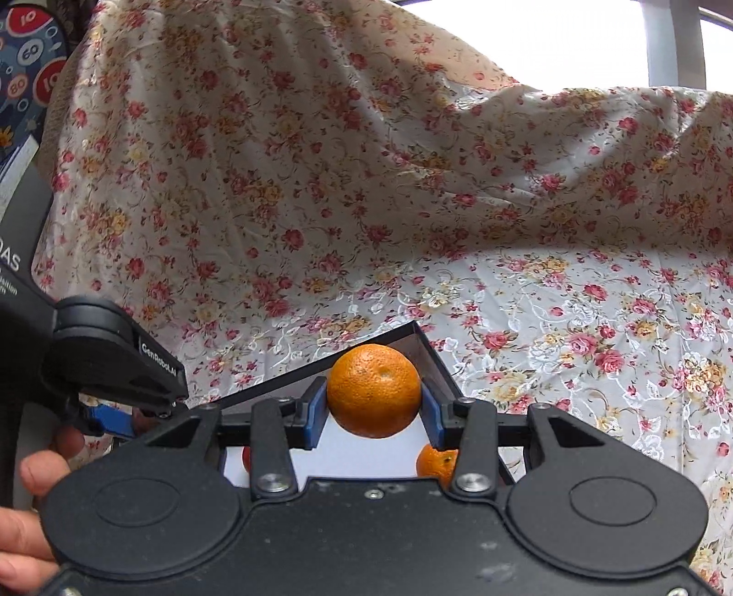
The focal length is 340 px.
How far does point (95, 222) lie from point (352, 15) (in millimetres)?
402

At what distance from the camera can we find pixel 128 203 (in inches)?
12.10

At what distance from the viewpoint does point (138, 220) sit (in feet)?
1.060

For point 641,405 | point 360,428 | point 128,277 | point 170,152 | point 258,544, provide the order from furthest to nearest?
point 170,152, point 128,277, point 641,405, point 360,428, point 258,544

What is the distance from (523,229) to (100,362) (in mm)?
431

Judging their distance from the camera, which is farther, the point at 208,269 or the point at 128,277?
the point at 208,269

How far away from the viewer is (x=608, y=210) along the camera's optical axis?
0.336 metres

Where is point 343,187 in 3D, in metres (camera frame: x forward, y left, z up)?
(0.411, 0.041, 0.140)

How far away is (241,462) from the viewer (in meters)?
0.251

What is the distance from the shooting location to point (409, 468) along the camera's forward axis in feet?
0.720

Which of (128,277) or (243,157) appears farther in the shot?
(243,157)

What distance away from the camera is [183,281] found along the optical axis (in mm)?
388

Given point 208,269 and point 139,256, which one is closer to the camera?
point 139,256

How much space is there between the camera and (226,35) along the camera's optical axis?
298 millimetres

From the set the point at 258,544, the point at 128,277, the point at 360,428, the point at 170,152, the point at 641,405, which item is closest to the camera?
the point at 258,544

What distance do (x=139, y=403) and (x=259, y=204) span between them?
29.6cm

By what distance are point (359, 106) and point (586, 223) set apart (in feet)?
1.014

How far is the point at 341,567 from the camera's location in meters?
0.038

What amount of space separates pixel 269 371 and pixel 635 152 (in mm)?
480

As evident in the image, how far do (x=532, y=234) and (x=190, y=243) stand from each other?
0.429 meters

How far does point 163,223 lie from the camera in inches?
14.31

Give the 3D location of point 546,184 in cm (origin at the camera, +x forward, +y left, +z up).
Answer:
(34.5, -19.7, 13.4)

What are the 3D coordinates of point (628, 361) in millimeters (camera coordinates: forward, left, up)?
(230, -215, -52)
